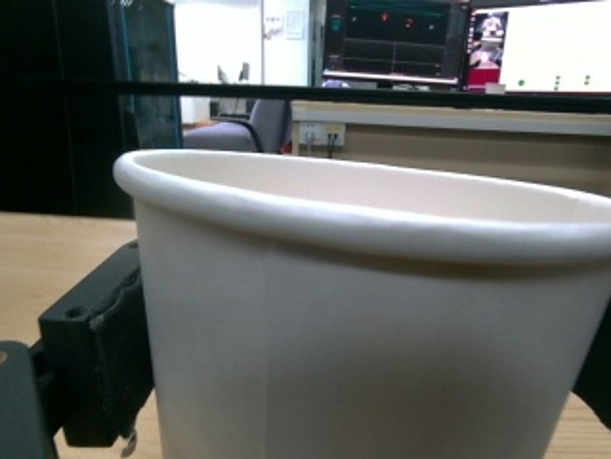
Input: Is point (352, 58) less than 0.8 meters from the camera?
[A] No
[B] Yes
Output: A
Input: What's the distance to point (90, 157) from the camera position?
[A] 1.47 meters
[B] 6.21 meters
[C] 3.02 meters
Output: A
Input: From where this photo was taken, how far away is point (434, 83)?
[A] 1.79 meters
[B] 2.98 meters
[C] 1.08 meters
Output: A
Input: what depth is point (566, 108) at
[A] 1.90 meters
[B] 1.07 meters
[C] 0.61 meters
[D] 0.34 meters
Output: B
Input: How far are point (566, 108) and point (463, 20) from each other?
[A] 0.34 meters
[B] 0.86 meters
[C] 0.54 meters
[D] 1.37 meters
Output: B
